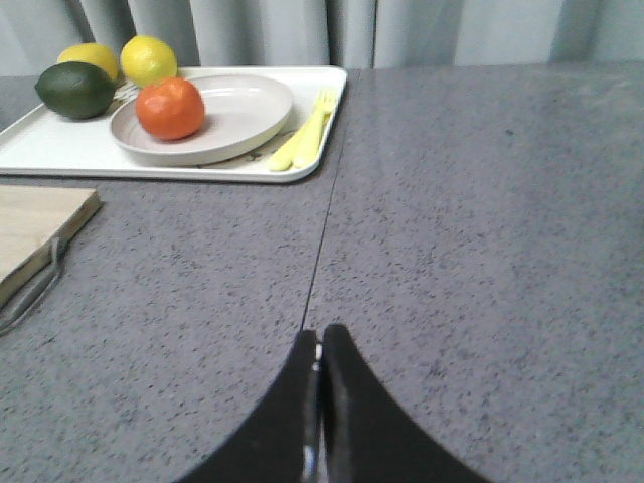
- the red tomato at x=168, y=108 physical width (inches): 2.7
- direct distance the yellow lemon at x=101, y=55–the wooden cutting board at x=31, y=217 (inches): 12.4
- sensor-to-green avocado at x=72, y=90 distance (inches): 22.6
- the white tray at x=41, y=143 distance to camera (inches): 22.3
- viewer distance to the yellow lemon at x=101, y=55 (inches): 25.5
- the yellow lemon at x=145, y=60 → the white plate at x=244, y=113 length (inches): 5.8
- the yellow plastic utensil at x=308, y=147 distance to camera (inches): 19.5
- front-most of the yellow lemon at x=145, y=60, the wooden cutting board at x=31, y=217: wooden cutting board
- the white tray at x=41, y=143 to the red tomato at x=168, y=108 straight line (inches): 6.9
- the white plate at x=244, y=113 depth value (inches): 23.5
